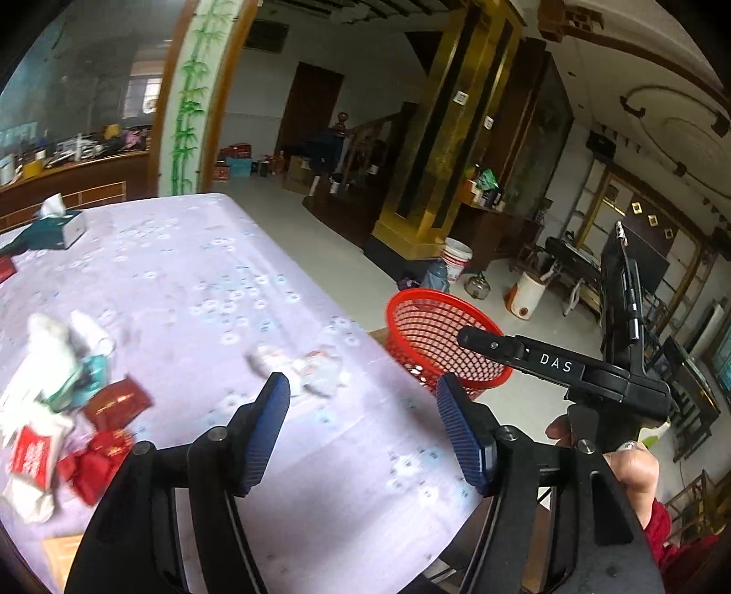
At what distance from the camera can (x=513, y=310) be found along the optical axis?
8.081 ft

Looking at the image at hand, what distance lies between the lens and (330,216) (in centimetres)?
289.2

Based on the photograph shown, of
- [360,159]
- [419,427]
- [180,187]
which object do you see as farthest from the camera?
[360,159]

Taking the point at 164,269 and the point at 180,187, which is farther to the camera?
the point at 180,187

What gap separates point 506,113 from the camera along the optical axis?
2.129m

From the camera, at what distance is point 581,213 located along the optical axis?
355.8cm

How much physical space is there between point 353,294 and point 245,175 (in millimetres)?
3142

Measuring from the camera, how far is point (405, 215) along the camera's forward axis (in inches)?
81.73

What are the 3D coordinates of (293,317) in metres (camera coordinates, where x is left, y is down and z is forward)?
(0.091, 0.018, 0.359)

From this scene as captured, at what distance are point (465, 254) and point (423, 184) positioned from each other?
0.784 metres

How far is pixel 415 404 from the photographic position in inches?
11.39

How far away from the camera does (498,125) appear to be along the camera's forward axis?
224.2 centimetres

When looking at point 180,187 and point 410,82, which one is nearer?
point 180,187

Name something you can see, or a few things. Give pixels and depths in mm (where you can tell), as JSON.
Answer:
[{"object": "basket", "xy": [411, 315], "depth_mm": 472}, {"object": "tissue box", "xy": [60, 224]}, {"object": "lilac flowered cloth", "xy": [192, 283], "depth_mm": 358}, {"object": "crumpled pinkish wrapper", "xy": [311, 366], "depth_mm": 302}]

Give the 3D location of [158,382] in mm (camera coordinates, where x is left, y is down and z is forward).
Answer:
(205, 79, 218)

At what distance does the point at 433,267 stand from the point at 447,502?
5.799ft

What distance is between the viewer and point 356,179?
3279 mm

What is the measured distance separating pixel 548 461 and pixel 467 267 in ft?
9.149
